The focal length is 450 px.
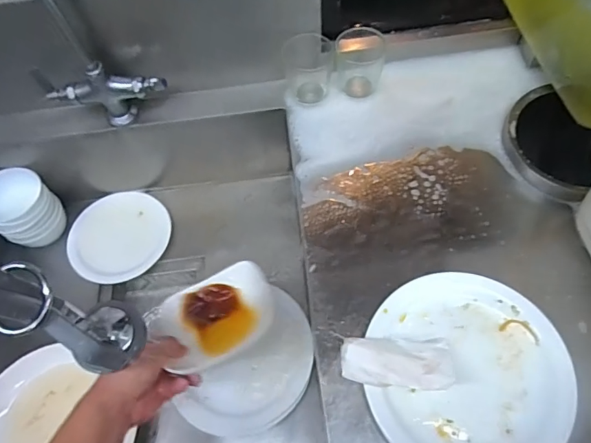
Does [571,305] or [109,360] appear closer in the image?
[109,360]

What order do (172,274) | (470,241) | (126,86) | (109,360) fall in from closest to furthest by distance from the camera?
1. (109,360)
2. (470,241)
3. (126,86)
4. (172,274)

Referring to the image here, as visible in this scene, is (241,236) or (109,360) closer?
(109,360)

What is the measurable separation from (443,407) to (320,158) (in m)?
0.385

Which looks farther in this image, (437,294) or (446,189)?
(446,189)

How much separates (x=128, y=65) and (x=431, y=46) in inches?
19.13

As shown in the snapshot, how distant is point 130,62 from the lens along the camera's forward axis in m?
0.701

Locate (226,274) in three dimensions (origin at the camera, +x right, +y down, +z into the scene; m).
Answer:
(-0.094, 0.072, 0.618)

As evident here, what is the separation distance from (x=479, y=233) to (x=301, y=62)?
37.4cm

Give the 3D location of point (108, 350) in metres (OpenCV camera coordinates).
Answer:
(-0.147, 0.101, 0.358)

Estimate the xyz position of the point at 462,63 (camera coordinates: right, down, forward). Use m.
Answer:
(0.274, -0.259, 0.728)

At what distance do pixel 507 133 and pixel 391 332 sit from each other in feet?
1.171

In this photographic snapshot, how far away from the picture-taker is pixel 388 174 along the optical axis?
677 millimetres

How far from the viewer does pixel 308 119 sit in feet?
2.371

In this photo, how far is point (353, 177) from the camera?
2.218ft

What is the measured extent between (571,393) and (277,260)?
1.647 ft

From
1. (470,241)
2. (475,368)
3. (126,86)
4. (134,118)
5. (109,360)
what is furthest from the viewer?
(134,118)

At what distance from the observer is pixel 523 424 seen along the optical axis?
1.613 ft

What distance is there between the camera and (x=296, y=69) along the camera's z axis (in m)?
0.710

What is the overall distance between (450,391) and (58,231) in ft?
2.411

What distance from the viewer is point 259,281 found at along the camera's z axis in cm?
61.6

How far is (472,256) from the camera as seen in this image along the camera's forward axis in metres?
0.606

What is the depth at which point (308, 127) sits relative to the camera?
71.8 cm
